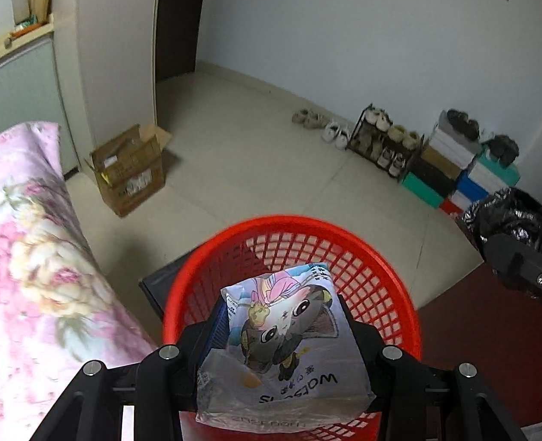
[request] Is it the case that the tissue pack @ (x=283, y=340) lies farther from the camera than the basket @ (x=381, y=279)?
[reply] Nope
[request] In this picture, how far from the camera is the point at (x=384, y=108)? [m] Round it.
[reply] 1.51 meters
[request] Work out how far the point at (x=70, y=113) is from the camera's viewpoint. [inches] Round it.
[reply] 31 inches
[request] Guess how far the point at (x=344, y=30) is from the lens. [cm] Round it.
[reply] 131 centimeters
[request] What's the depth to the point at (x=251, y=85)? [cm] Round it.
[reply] 193 centimeters
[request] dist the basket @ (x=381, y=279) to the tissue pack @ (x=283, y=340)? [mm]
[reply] 178 millimeters
